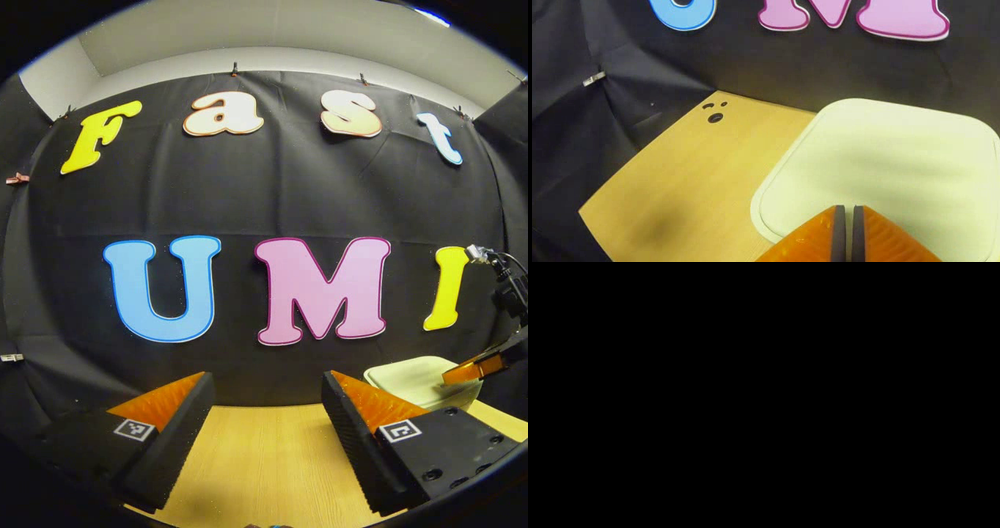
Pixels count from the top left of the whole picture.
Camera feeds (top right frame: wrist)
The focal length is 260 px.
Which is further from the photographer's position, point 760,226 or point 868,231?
point 760,226

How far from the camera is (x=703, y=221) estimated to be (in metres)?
0.51

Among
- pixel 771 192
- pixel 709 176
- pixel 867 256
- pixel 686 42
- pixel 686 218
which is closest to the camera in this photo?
pixel 867 256

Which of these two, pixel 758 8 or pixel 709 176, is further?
pixel 709 176

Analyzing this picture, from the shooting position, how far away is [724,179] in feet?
1.95

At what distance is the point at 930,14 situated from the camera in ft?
0.87

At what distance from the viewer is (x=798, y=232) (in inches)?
4.57

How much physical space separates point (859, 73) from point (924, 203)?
37.1 centimetres

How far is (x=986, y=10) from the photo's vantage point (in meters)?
0.21

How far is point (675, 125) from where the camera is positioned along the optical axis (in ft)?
2.72

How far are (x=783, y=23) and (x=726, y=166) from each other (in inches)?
15.67

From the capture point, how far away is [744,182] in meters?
0.57

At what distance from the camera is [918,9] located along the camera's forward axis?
0.893 ft

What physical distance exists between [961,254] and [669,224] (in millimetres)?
564

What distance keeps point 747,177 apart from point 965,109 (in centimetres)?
49.8

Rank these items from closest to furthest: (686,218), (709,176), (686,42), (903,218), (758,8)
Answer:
(903,218), (758,8), (686,218), (709,176), (686,42)

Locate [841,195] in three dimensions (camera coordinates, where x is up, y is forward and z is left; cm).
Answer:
(-5.3, 17.1, -5.0)

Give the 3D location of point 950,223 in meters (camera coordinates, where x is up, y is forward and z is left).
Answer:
(-0.075, 0.124, -0.112)

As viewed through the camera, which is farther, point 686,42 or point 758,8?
point 686,42

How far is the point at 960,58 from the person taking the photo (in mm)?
296

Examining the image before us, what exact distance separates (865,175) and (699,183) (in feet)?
1.63

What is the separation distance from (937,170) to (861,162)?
0.205 feet

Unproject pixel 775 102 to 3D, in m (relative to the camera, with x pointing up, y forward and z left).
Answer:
(0.097, 0.748, -0.027)
